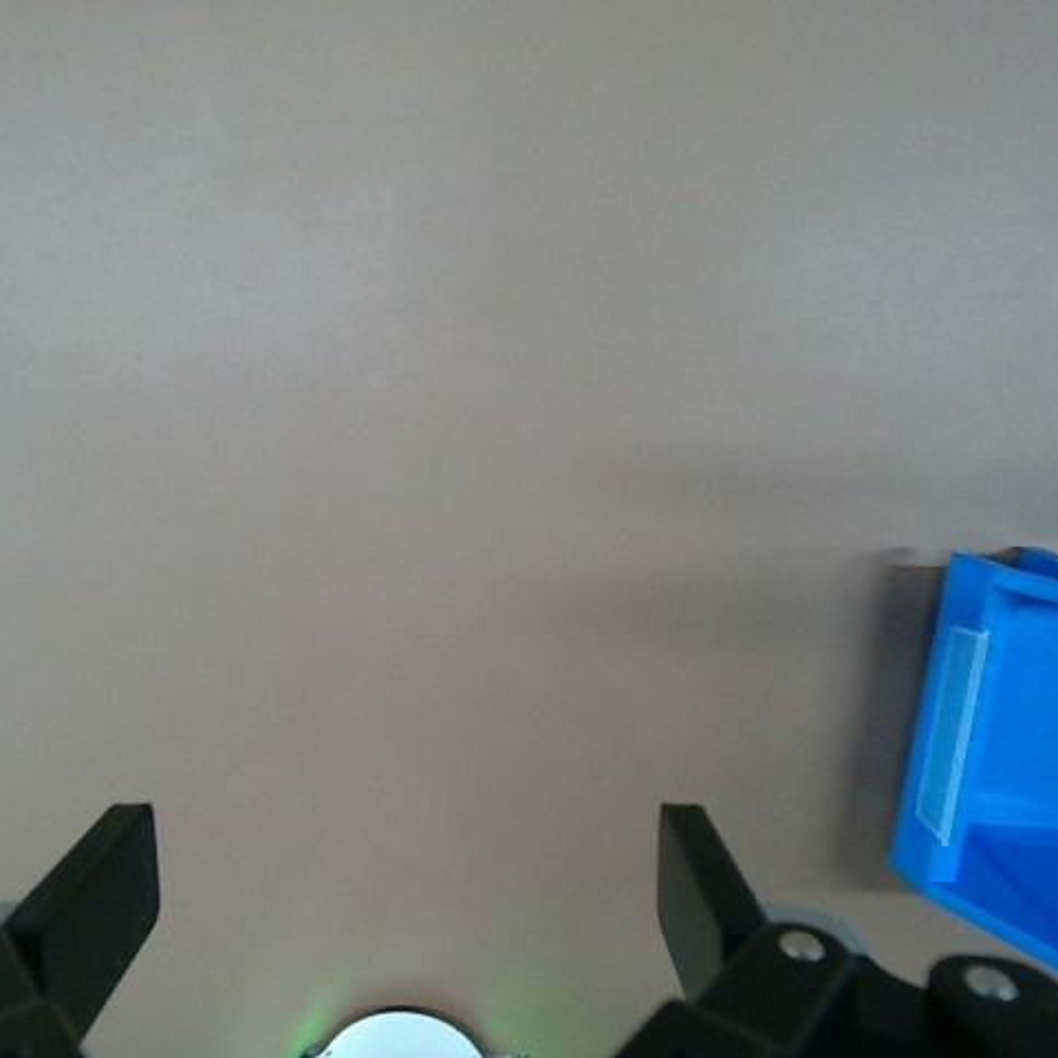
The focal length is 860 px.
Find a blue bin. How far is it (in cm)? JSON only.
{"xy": [1032, 799], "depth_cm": 64.8}
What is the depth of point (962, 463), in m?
0.606
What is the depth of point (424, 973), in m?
0.710
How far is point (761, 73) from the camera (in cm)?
55.8
